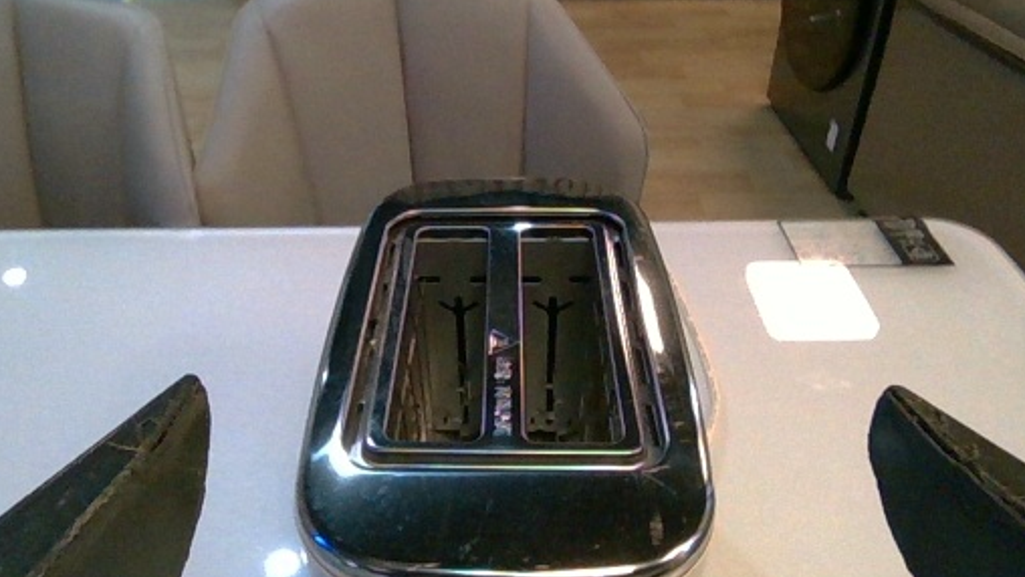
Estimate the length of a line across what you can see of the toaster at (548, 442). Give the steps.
Real size ≈ 14.8 cm
Opposite edges: (305, 442), (705, 442)
Size in pixels = 705 − 305 = 400 px
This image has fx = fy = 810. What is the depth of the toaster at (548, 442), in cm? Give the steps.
Distance = focal length × real size ÷ size in pixels = 810 × 14.8 ÷ 400 = 30.0 cm
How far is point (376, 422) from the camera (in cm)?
30.7
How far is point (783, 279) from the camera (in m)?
0.69
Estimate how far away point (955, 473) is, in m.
0.08
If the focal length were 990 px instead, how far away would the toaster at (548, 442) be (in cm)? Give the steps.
Distance = focal length × real size ÷ size in pixels = 990 × 14.8 ÷ 400 = 36.6 cm
